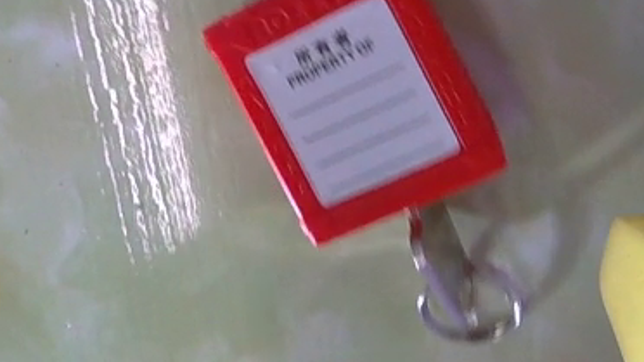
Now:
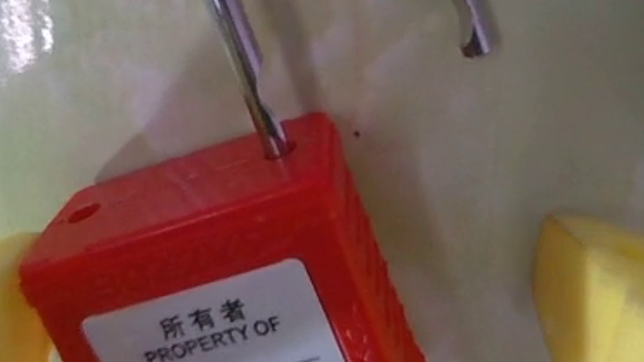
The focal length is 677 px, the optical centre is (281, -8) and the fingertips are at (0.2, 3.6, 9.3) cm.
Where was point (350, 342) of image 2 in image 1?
[420, 49]
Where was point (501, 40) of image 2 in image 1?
out of view
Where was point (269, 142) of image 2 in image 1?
out of view
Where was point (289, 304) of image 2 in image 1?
[377, 29]
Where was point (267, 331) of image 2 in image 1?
[366, 51]
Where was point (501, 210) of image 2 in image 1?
out of view
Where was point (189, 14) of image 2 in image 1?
out of view
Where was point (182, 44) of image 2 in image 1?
out of view
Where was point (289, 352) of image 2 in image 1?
[382, 63]
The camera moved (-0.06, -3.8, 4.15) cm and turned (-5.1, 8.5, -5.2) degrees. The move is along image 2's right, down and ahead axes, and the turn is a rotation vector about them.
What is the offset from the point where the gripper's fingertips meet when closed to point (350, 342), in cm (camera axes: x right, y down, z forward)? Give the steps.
Same point in image 1: (420, 49)
Lens distortion: small
Corrected for the turn = (420, 49) rotated by (5.1, -8.5, 5.2) degrees = (315, -4)
Disparity in y = -4 - 342 = -346 px
Pixels from centre = -4 - (-8) = 4 px
Depth = (focal length * move down - pixels from centre * move ahead) / disparity = (677 * (-3.8) - 4 * 4.15) / (-346) = (-2572.6 - 16.6) / (-346) = -2589.2 / (-346) = 7.5 cm
Right of the camera = (x - centre x) * depth / focal length = (350 - 281) * 7.5 / 677 = 0.8 cm
Down from the camera = (y - centre y) * depth / focal length = (342 - (-8)) * 7.5 / 677 = 3.9 cm
From the fingertips = (right, down, depth) - fingertips = (0.8, 3.9, 7.5) - (0.2, 3.6, 9.3) = (0.6, 0.3, -1.8) cm
Would the fingertips close on that exact spot? yes
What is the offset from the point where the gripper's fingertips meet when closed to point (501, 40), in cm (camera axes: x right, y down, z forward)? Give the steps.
Same point in image 1: out of view, so can't triangulate
Depth ~ 8.7 cm
Right of the camera = (x - centre x) * depth / focal length = (501 - 281) * 8.7 / 677 = 2.8 cm
Down from the camera = (y - centre y) * depth / focal length = (40 - (-8)) * 8.7 / 677 = 0.6 cm
From the fingertips = (right, down, depth) - fingertips = (2.8, 0.6, 8.7) - (0.2, 3.6, 9.3) = (2.6, -3.0, -0.6) cm
Would the fingertips close on that exact spot? no
